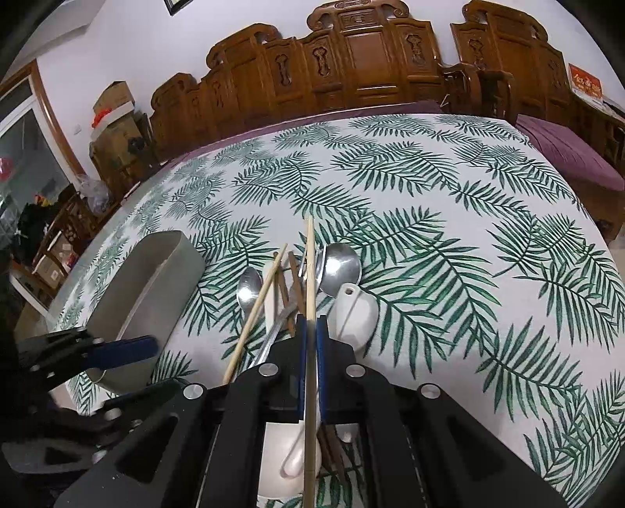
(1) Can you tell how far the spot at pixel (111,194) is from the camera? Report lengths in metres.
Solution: 1.37 metres
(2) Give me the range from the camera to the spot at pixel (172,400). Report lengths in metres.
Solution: 0.06 metres
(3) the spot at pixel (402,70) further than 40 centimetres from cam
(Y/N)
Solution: Y
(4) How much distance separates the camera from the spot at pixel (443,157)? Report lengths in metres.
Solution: 0.31 metres
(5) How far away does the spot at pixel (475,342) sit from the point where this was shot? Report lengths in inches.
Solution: 6 inches
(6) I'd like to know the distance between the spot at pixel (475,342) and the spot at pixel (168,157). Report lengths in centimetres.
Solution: 219 centimetres
